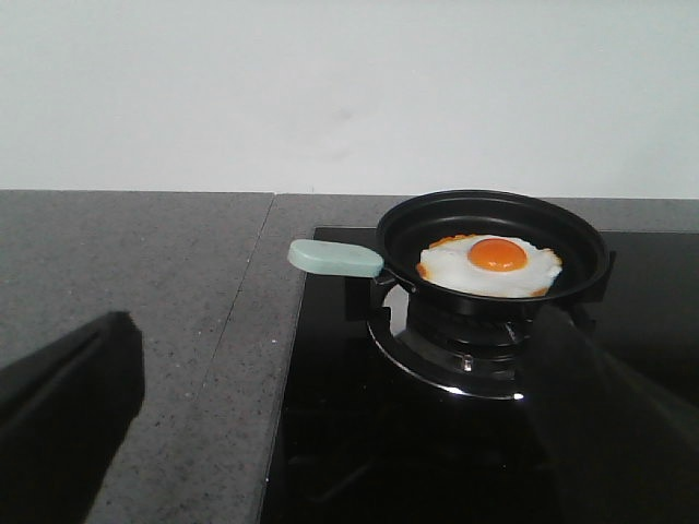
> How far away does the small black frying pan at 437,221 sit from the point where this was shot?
The z-distance from the camera to the small black frying pan at 437,221 is 470 mm.
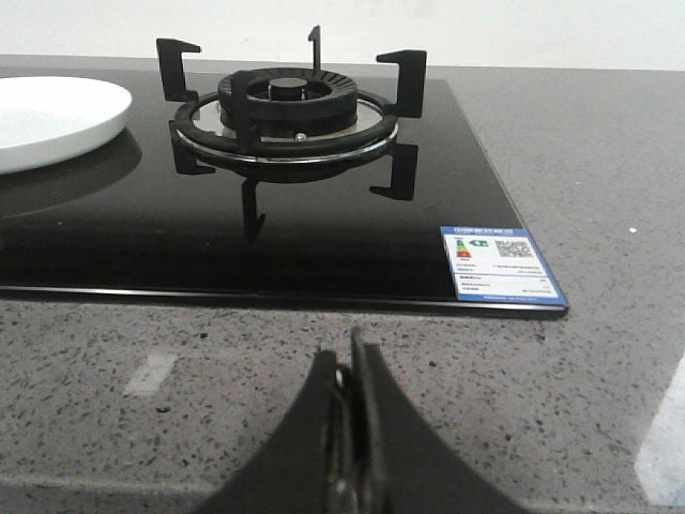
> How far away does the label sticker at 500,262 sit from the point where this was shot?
The z-distance from the camera to the label sticker at 500,262 is 257 mm.
